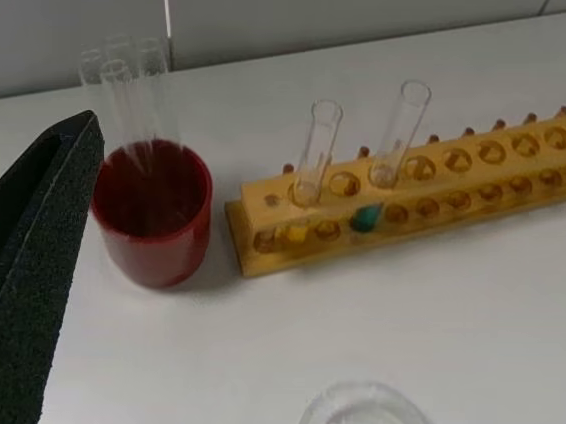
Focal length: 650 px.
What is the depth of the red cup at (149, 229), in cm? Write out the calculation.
Real span ≈ 10.8 cm
Opposite edges: (146, 286), (155, 140)
Apparent span = sqrt((155 - 146)^2 + (286 - 140)^2) = 146 px
Depth = focal length * real span / apparent span = 650 * 10.8 / 146 = 48.1 cm
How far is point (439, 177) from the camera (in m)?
0.465
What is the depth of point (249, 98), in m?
0.596
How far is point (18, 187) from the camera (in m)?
0.096
